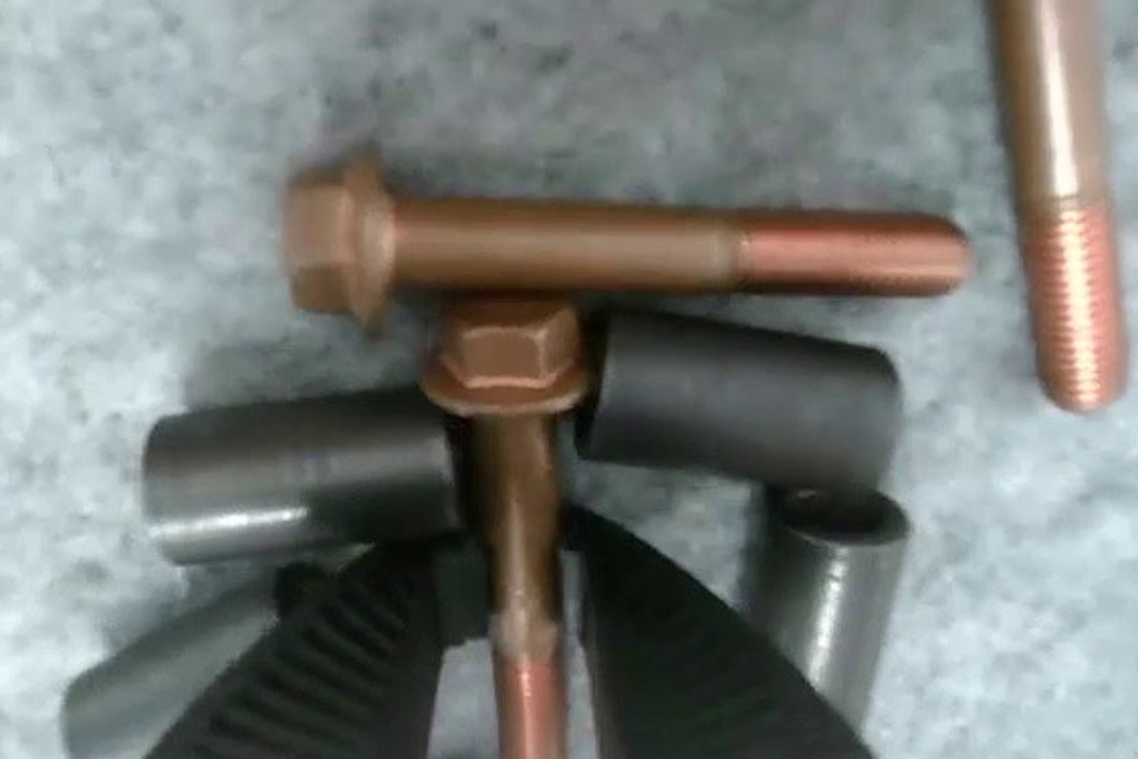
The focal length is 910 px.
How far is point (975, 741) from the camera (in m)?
0.14
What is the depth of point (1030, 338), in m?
0.11
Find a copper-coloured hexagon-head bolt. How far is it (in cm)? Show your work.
Pixel: (358, 241)
Edge pixels: (283, 232), (921, 296)
Apparent span = √((921 − 283)² + (296 − 232)²) = 641 px
Real span ≈ 7.1 cm
Distance = focal length × real span ÷ apparent span = 910 × 7.1 ÷ 641 = 10.1 cm
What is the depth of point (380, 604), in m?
0.10
